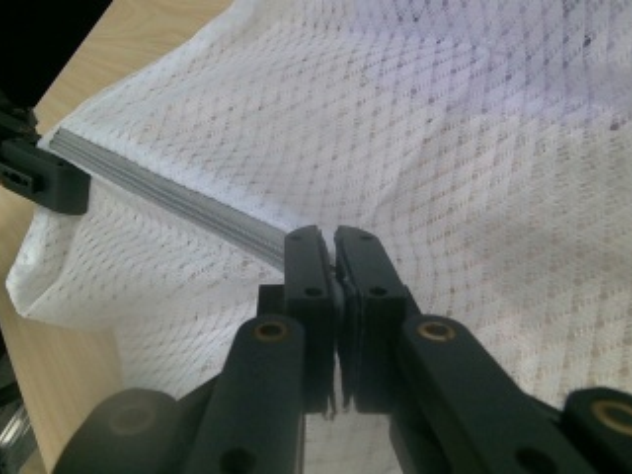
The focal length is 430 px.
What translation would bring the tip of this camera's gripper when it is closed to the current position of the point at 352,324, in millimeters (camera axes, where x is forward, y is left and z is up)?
(-34, -5, -7)

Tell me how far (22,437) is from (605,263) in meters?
1.555

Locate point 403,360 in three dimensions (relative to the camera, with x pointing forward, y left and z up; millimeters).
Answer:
(68, -14, -19)

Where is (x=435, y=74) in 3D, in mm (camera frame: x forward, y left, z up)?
(161, -44, 60)

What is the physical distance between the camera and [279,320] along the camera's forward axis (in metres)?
0.070

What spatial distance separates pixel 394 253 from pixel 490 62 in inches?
2.88

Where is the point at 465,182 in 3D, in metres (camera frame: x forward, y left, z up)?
(0.142, -0.048, 0.018)

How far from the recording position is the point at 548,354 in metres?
0.118

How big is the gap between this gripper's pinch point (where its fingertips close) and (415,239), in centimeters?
4.8

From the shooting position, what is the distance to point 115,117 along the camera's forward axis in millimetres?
167

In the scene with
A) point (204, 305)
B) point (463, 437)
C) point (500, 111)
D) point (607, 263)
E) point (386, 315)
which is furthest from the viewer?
point (204, 305)

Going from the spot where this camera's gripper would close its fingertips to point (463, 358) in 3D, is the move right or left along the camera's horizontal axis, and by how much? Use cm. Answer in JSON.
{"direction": "right", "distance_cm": 1.9}

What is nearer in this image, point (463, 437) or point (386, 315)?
point (463, 437)

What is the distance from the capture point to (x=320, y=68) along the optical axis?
7.38 inches

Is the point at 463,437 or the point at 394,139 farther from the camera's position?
the point at 394,139

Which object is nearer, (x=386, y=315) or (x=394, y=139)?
(x=386, y=315)

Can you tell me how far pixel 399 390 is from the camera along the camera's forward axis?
0.239 feet

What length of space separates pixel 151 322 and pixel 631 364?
17.0 centimetres

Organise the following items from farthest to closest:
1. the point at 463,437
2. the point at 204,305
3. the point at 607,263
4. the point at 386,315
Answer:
the point at 204,305 → the point at 607,263 → the point at 386,315 → the point at 463,437

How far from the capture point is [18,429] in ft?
4.033

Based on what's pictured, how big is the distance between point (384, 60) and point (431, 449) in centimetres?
15.3

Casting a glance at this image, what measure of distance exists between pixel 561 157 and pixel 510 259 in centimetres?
3.4

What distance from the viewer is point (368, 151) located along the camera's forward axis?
16.6 cm

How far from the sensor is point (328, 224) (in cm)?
16.0

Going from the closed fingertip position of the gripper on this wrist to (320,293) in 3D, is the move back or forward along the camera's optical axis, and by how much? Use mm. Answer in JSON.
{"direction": "back", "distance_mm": 34}

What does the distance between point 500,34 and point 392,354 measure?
0.123m

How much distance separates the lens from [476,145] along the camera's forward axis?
14.4 cm
